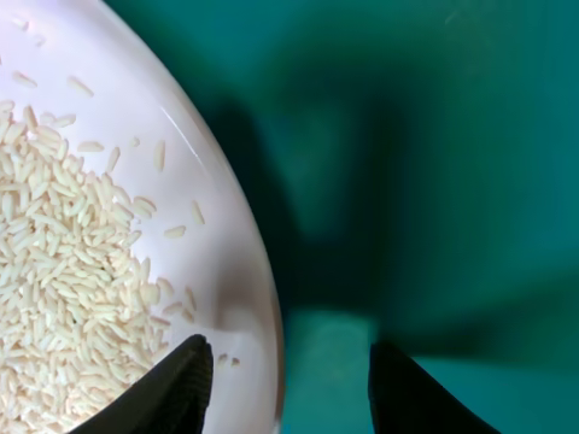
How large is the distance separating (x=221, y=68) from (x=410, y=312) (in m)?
0.07

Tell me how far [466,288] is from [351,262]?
28 mm

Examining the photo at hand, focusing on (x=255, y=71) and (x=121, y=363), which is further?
(x=121, y=363)

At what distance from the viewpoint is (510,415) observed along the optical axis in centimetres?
9.8

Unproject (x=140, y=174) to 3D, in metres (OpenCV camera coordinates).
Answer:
(-0.037, -0.010, 0.096)

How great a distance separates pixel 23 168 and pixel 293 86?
71 millimetres

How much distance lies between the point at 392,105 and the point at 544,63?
0.03 meters

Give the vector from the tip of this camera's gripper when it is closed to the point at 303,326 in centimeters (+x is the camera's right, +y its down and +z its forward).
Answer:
(0.4, -0.5, 0.7)

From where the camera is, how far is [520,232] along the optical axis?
87 mm

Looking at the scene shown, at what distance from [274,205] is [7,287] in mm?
77

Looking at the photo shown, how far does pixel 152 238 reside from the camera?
10.0 cm

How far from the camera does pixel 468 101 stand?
0.08 metres

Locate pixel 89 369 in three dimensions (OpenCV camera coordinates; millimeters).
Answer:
(-57, 43, 111)

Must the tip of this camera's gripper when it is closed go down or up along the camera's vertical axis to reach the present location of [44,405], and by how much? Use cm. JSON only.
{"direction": "down", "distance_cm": 2.3}

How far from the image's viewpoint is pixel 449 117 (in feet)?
0.27

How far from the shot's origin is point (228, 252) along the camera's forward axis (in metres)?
0.10

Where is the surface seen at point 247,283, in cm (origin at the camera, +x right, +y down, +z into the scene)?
(-1.0, 1.7, 9.8)

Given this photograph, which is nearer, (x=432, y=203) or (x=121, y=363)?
(x=432, y=203)

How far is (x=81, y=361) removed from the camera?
11.0 cm

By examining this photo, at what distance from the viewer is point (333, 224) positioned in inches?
3.71

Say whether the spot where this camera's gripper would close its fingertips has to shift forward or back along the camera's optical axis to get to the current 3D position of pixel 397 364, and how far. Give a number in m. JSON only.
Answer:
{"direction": "back", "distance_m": 0.017}

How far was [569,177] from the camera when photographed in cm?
8.2

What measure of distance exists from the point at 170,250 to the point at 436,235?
2.56 inches

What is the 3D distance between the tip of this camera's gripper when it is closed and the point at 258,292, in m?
0.02
